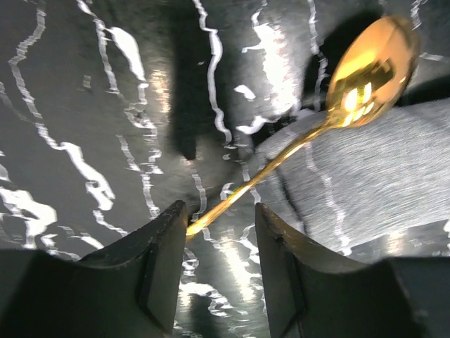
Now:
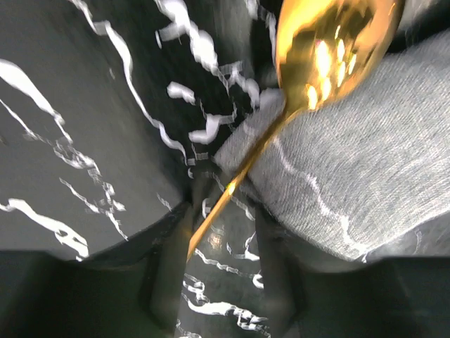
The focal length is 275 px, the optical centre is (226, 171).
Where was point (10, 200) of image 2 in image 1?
[66, 143]
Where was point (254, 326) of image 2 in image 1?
[223, 313]
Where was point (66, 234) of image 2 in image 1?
[98, 185]
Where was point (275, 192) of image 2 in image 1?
[297, 183]
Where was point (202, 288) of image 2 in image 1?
[195, 266]
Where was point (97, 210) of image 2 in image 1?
[136, 169]
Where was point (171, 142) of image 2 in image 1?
[221, 127]
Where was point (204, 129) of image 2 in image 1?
[249, 123]
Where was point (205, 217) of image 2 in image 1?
[223, 198]
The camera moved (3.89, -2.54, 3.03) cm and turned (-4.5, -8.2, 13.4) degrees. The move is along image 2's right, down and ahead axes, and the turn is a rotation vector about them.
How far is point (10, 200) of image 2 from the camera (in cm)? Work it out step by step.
Match in image 1: (66, 143)
Lens distortion: small
With the camera's turn undone = (66, 143) rotated by (4.5, 8.2, -13.4) degrees = (110, 155)
Shift in x = 110 - 10 = 100 px
Pixels from centre = 110 - 226 = -116 px
Depth = (focal length · move right - pixels from centre · move ahead) / shift = (275 · 3.89 - (-116) · 3.03) / 100 = (1069.75 - (-351.48)) / 100 = 1421.23 / 100 = 14.2 cm
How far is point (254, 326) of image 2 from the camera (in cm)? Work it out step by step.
Match in image 1: (223, 313)
Lens distortion: small
With the camera's turn undone = (223, 313) rotated by (4.5, 8.2, -13.4) degrees = (292, 281)
Shift in y = 281 - 326 = -45 px
Pixels from centre = 281 - 171 = 110 px
Depth = (focal length · move down - pixels from centre · move ahead) / shift = (275 · (-2.54) - 110 · 3.03) / (-45) = (-698.5 - 333.3) / (-45) = -1031.8 / (-45) = 22.9 cm
